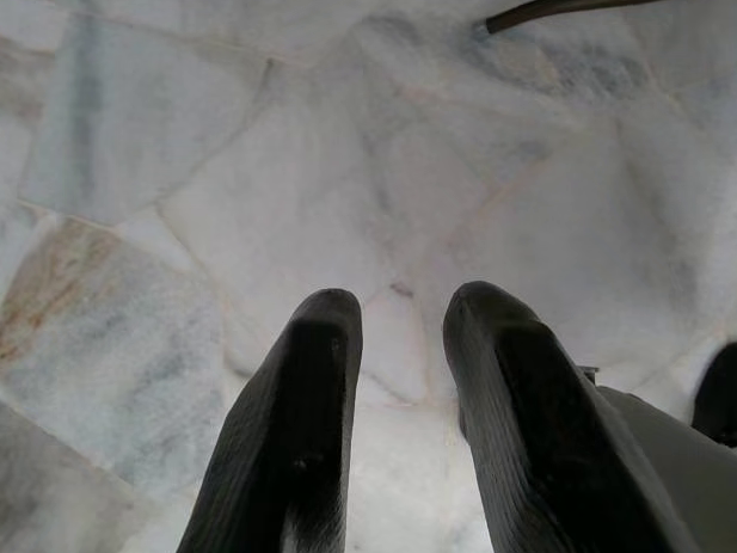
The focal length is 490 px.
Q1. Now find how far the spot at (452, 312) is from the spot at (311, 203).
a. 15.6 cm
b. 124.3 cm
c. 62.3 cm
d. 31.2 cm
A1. c. 62.3 cm

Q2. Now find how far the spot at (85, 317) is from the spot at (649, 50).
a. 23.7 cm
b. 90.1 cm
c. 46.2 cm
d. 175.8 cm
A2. b. 90.1 cm

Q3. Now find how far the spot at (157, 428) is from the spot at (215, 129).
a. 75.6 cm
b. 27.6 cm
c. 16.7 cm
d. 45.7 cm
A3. d. 45.7 cm

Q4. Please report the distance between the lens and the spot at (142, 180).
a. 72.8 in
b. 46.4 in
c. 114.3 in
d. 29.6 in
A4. d. 29.6 in

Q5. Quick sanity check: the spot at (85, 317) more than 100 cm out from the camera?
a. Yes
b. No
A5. b. No

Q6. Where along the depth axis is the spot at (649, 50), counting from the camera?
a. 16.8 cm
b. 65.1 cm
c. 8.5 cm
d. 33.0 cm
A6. b. 65.1 cm

